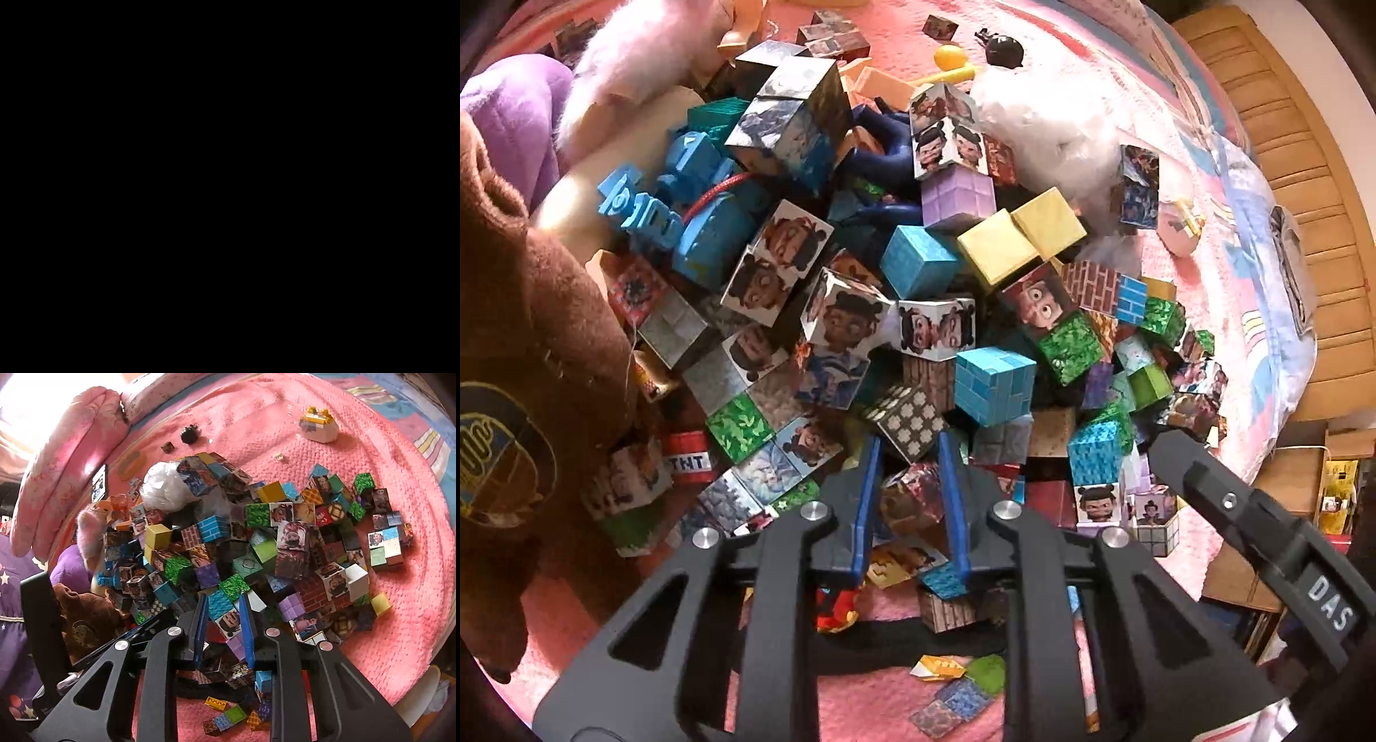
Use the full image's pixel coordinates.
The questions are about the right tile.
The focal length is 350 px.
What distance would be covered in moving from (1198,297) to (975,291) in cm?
33.0

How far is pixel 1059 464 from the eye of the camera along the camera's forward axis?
139 millimetres

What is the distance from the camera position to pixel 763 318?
112 millimetres

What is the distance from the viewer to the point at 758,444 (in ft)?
0.400

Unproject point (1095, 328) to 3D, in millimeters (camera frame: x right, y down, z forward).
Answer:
(77, -14, 134)

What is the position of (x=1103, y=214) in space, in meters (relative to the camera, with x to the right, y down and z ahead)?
(0.096, -0.074, 0.147)

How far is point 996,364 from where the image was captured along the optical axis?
0.364 feet

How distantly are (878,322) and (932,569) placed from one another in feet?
0.333

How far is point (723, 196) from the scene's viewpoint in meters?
0.101

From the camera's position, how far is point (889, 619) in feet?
0.470

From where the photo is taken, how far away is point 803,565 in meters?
0.063

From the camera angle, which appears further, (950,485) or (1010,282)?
(1010,282)

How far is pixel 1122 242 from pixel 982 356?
0.348 feet

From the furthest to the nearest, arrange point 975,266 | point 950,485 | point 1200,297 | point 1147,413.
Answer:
point 1200,297
point 1147,413
point 975,266
point 950,485

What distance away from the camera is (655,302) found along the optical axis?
0.097 metres

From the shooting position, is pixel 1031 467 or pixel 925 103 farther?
pixel 1031 467

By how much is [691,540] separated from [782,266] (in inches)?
3.42
